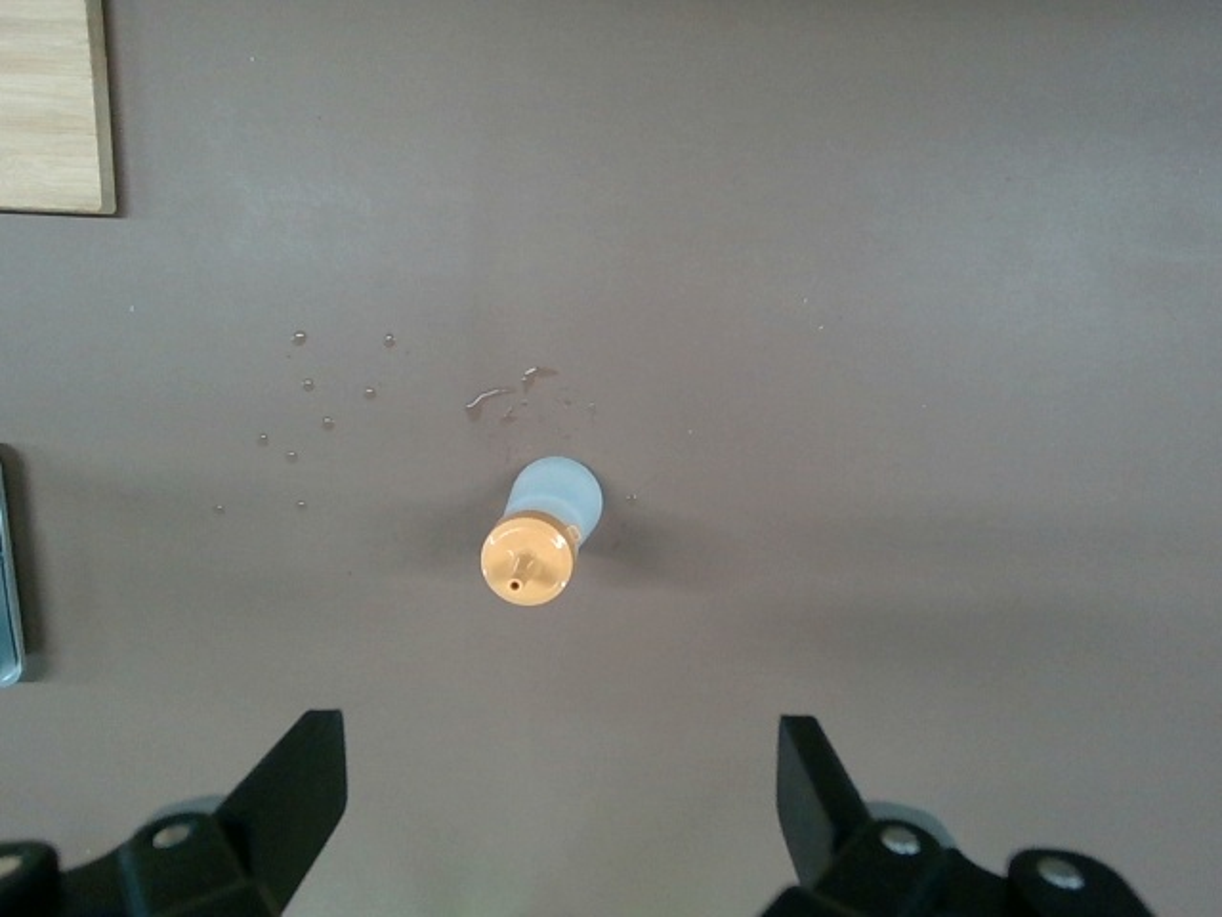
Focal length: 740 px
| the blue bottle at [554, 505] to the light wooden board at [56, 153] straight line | 0.449 metres |
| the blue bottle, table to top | 0.191 metres |
